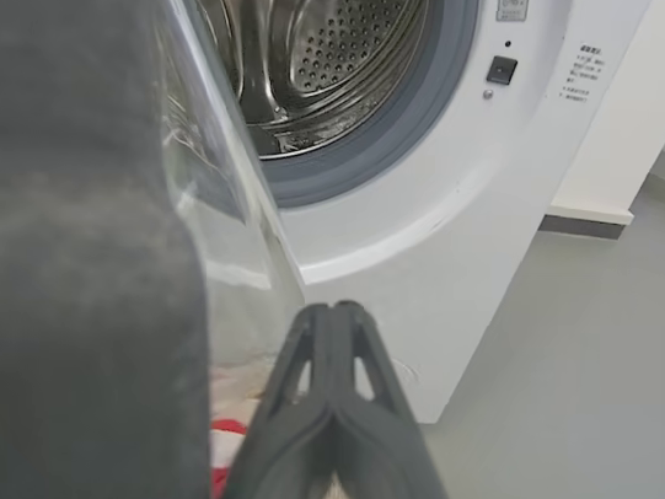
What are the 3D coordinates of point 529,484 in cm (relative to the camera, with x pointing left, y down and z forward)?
(-26.0, 31.2, 77.1)

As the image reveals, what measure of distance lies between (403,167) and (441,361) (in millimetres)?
263

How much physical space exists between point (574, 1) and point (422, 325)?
1.160 ft

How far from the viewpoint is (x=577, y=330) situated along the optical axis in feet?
3.57

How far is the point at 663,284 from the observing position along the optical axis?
1.31m

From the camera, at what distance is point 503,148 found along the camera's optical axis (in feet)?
1.84

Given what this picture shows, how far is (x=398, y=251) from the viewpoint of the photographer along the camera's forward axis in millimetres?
601

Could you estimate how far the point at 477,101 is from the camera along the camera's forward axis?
0.54m

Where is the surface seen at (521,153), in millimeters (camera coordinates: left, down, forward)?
(-176, -89, 556)

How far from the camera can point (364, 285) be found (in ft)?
2.03

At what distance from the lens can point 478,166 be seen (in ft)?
1.88

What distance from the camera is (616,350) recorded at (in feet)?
3.49

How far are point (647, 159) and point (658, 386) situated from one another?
0.56m

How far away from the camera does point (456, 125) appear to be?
552 millimetres

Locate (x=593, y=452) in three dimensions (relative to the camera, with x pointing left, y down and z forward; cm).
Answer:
(-37.8, 29.6, 84.2)
